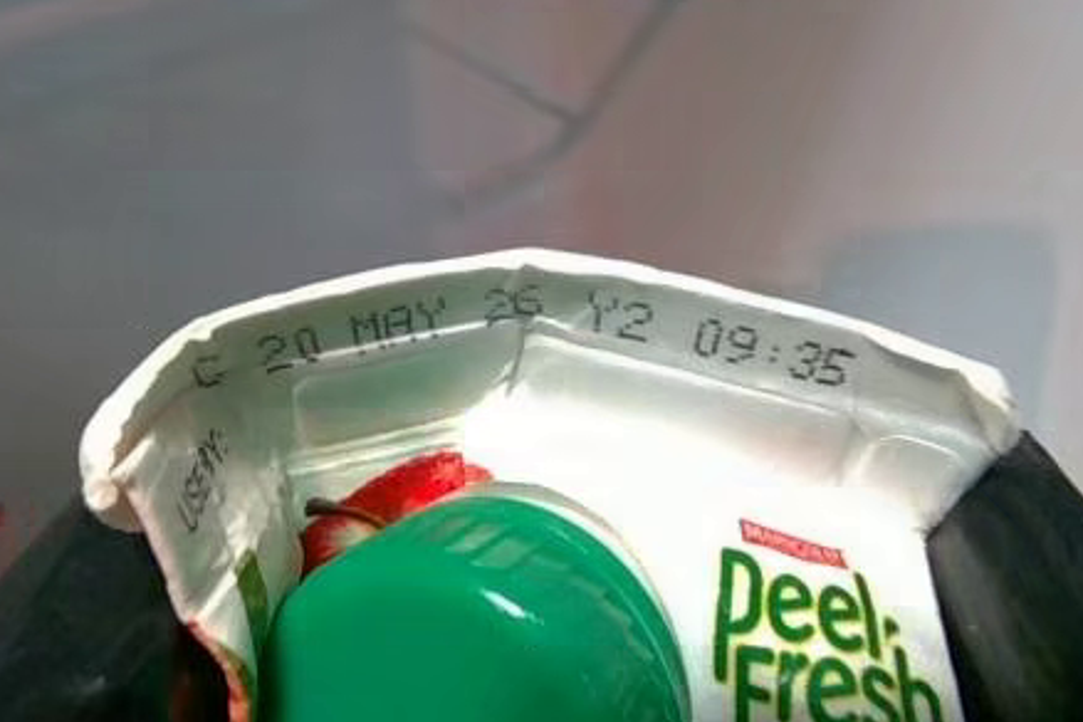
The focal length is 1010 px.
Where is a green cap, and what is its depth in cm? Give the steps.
Pixel: (478, 710)
Endpoints: (263, 688), (683, 688)
Size in the image = 683 - 263 = 420 px
Real size: about 2.8 cm
Distance from the camera = focal length * real size / size in the image = 1010 * 2.8 / 420 = 6.7 cm
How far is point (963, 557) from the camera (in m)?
0.071
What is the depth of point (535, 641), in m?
0.061
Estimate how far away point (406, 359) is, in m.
0.079
